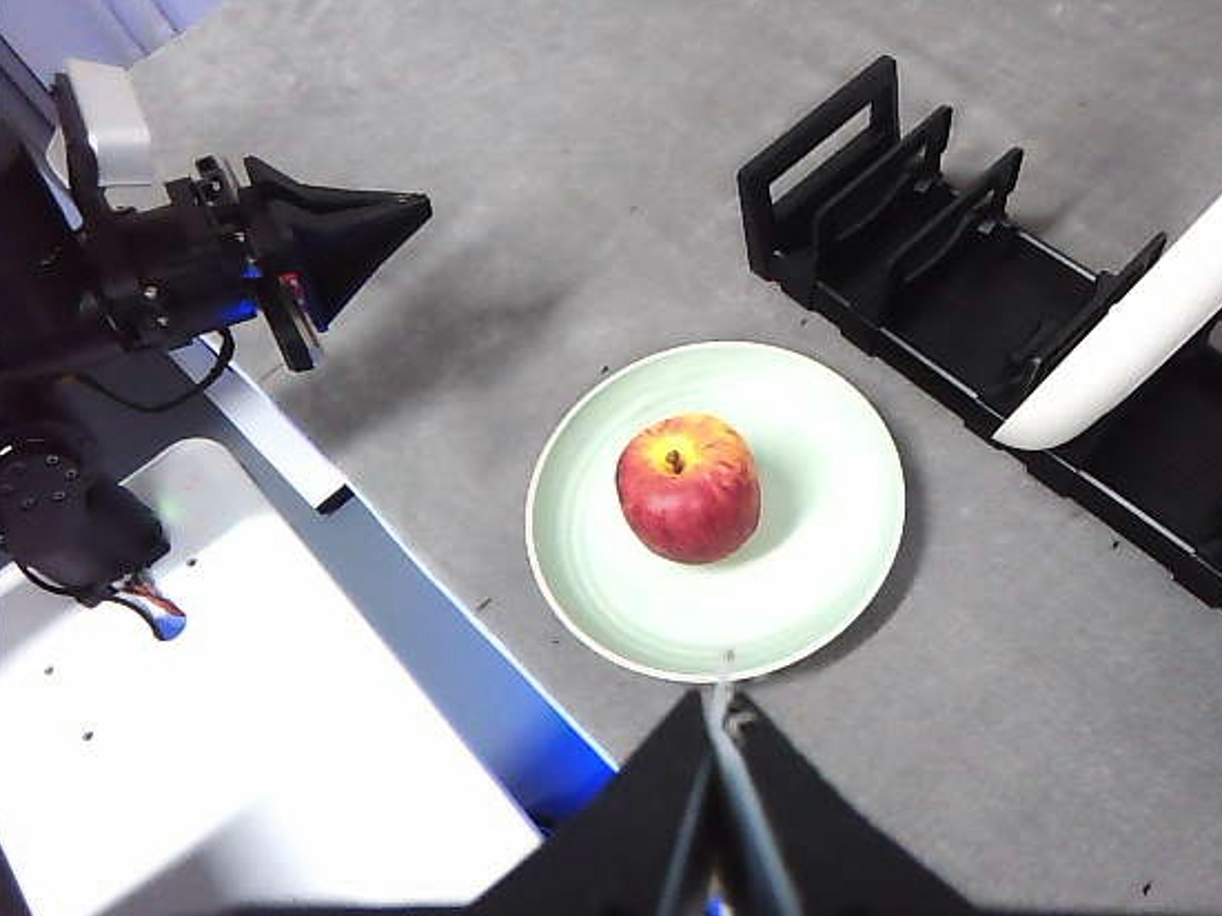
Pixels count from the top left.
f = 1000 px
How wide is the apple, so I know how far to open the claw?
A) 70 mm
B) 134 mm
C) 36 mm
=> A
